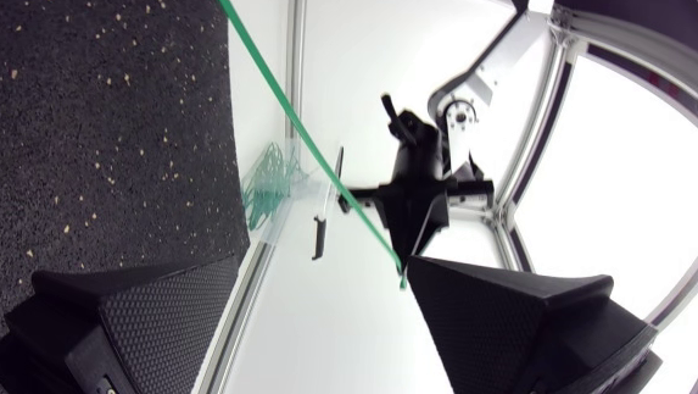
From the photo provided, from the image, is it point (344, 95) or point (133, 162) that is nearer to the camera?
point (133, 162)

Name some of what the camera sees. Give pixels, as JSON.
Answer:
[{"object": "tie", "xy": [310, 144]}]

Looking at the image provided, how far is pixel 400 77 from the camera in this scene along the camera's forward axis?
705 millimetres

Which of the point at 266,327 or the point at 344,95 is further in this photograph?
the point at 344,95

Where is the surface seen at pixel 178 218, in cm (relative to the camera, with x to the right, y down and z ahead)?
(-21.0, 2.9, 29.6)

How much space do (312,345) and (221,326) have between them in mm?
205

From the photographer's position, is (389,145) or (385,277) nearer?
(385,277)

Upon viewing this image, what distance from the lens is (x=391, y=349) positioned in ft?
1.845

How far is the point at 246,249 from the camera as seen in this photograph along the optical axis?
569 mm

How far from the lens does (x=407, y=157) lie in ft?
0.921

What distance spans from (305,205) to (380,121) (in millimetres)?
393

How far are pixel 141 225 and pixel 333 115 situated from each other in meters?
0.654

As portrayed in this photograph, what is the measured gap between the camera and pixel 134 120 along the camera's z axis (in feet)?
0.624

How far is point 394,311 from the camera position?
0.642m

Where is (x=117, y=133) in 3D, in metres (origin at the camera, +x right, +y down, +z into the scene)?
(-0.197, -0.054, 0.171)

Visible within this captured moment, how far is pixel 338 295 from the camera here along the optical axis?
0.665 metres

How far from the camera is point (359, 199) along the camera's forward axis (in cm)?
30.1

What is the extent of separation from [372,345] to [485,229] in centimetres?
59.9
